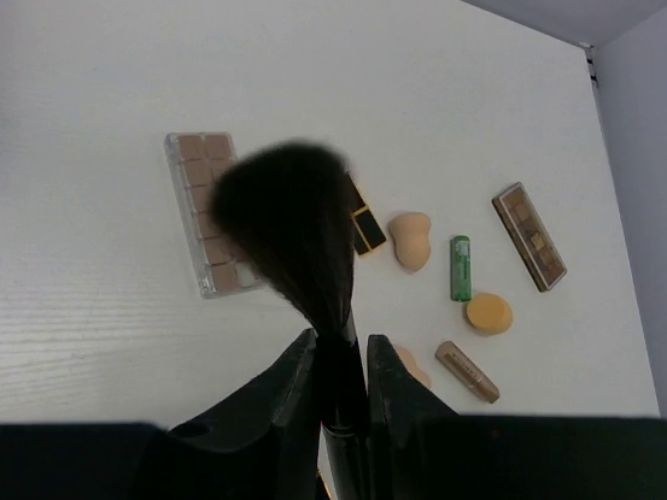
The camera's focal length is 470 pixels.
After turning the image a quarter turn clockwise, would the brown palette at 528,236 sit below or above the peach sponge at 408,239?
below
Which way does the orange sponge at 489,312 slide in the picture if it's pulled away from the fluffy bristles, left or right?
right
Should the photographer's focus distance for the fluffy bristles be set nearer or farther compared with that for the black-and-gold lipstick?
nearer
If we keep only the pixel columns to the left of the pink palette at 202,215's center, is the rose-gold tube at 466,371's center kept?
no
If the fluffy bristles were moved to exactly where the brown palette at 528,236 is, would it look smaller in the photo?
yes
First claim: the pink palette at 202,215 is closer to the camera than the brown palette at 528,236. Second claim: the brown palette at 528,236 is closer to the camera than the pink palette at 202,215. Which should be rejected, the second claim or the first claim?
the second claim
